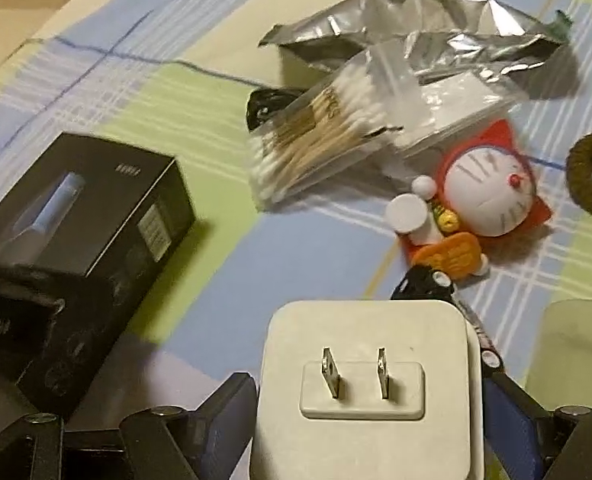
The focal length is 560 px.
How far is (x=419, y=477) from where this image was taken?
113mm

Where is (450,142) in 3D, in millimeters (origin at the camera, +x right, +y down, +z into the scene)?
(69, -44, 250)

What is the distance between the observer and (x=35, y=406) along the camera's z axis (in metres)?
0.202

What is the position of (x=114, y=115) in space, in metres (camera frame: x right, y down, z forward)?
(-0.124, -0.083, 0.367)

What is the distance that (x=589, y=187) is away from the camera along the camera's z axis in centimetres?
24.9

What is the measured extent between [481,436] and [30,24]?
1255mm

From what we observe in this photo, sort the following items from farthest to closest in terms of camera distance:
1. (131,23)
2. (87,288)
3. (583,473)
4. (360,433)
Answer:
(131,23), (87,288), (360,433), (583,473)

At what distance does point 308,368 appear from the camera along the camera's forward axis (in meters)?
0.133

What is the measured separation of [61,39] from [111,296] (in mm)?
324

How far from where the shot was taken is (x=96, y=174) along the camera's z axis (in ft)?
0.850

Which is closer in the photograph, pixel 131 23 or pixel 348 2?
pixel 348 2

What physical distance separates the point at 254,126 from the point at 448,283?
151mm

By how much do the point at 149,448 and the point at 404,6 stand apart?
0.302 m

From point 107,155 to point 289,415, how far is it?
0.185m

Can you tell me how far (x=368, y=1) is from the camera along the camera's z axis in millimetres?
320

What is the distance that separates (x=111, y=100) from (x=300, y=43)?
0.481 feet

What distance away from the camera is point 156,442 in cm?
8.7

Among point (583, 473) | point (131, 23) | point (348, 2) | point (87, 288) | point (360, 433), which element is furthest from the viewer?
point (131, 23)

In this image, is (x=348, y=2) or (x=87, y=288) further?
(x=348, y=2)

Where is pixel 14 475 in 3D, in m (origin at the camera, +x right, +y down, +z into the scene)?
(-0.045, 0.036, 0.077)

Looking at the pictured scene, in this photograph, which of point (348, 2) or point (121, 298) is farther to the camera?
point (348, 2)

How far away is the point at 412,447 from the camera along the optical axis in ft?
0.387

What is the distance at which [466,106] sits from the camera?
0.828 ft
